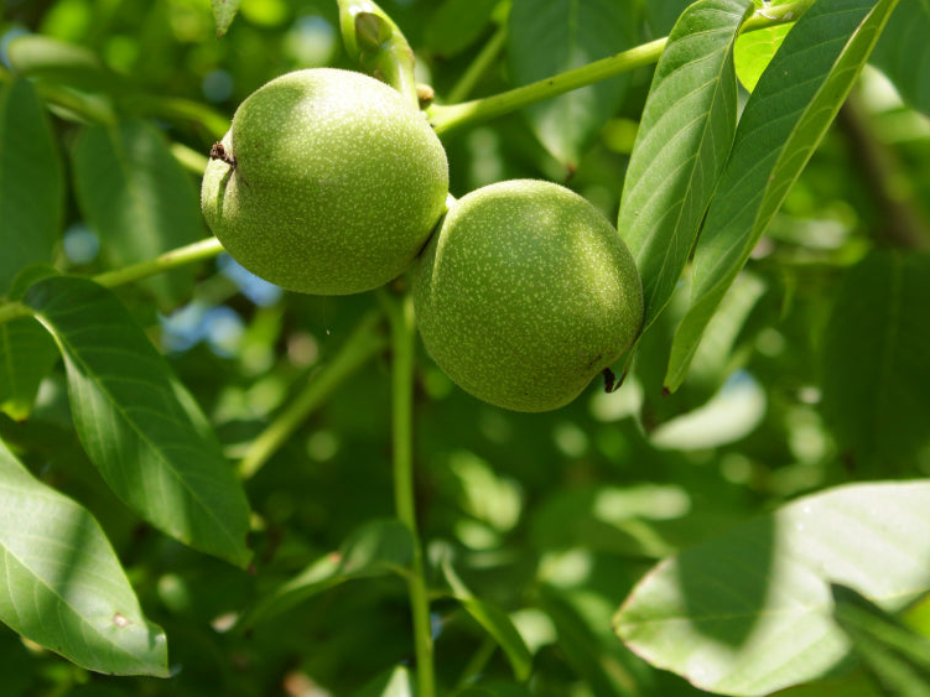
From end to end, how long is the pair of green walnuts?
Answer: about 8.2 cm
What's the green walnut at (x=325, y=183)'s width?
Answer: about 4.1 cm
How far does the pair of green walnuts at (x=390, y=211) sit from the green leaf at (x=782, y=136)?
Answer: about 7.6 cm
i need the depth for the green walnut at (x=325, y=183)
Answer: about 28.6 cm
